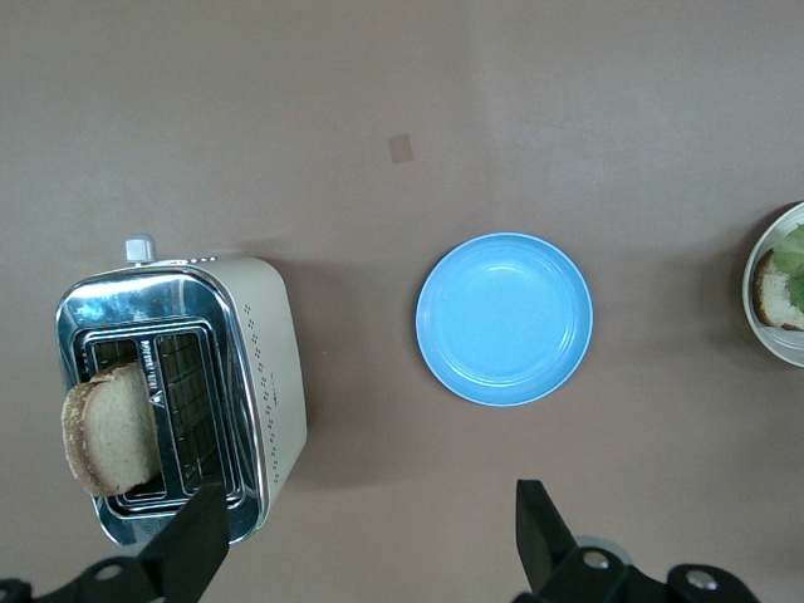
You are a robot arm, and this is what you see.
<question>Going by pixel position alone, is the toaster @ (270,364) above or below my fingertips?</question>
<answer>Above</answer>
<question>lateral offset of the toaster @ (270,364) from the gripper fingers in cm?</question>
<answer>11.7 to the left</answer>
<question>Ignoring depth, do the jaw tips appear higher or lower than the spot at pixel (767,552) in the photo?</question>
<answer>Higher</answer>
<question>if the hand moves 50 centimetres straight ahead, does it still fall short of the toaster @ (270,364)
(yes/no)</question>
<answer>No</answer>
